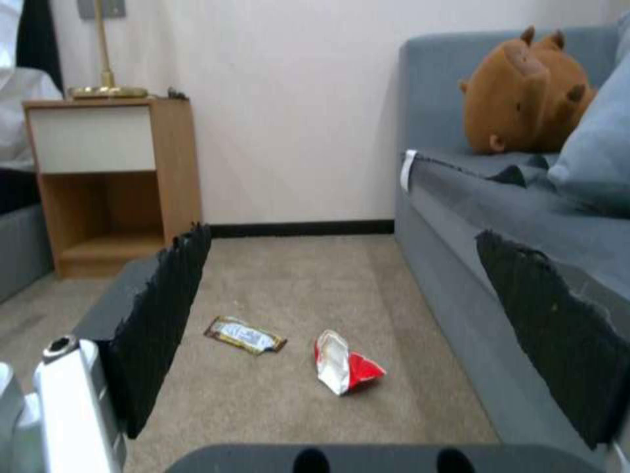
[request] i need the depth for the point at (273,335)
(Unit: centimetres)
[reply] 78.3 centimetres.
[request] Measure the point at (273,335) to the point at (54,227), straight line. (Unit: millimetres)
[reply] 830 millimetres.
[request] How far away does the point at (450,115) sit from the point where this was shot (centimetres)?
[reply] 111.6 centimetres.
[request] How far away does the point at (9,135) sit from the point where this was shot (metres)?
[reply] 0.991 metres.
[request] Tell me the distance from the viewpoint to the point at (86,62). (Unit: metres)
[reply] 1.246 metres.
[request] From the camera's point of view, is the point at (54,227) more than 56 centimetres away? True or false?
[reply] True.
